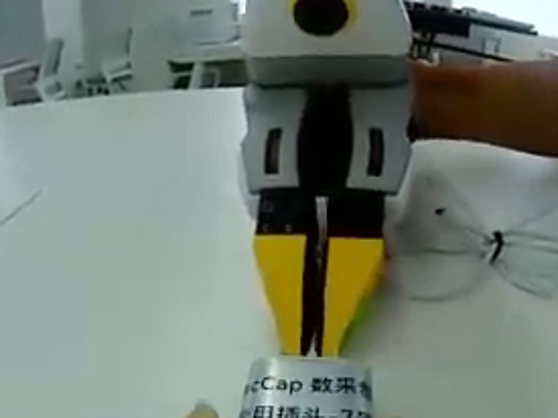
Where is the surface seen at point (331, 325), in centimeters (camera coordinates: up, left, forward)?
(-4.3, -1.9, 15.4)

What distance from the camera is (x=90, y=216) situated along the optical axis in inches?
11.02

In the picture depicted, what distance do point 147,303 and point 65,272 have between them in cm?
6.2

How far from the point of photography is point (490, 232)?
24.5 centimetres

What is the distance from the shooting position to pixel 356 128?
0.186 m

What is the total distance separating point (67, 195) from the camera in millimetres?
316

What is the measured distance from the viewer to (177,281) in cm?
21.1

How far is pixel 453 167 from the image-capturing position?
345 mm

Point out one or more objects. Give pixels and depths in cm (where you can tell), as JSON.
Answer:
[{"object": "white table", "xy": [19, 329], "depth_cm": 17.3}, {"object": "thin cable", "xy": [506, 248]}, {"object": "white charger adapter", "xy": [307, 410], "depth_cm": 9.1}]

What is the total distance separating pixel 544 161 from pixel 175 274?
0.360 metres

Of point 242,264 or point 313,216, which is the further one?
point 242,264

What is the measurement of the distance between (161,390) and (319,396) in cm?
7.8

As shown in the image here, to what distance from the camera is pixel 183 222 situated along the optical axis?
10.59 inches

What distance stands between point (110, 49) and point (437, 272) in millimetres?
4658

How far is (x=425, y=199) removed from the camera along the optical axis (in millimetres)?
288

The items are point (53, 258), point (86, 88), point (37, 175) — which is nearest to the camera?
point (53, 258)

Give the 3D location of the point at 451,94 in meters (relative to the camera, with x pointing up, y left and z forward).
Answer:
(0.084, -0.125, 0.288)

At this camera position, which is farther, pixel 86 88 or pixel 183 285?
pixel 86 88
